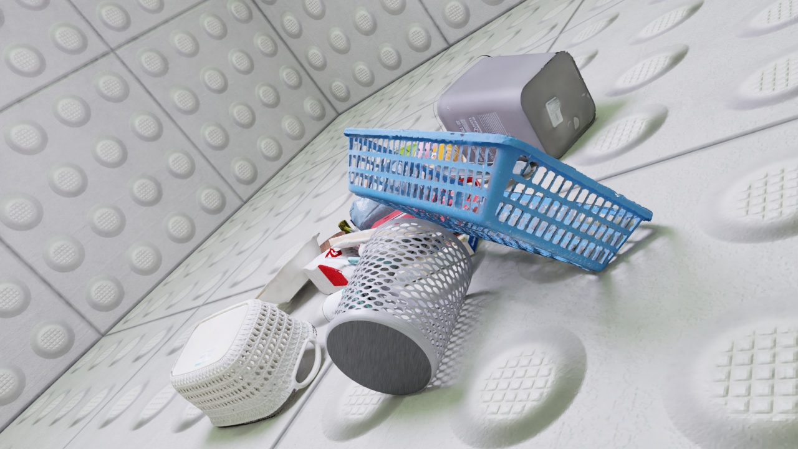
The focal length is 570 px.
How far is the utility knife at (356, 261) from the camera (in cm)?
104.3
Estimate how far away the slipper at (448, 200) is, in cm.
104.6
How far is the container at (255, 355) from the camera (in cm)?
96.7
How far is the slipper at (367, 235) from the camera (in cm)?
104.3
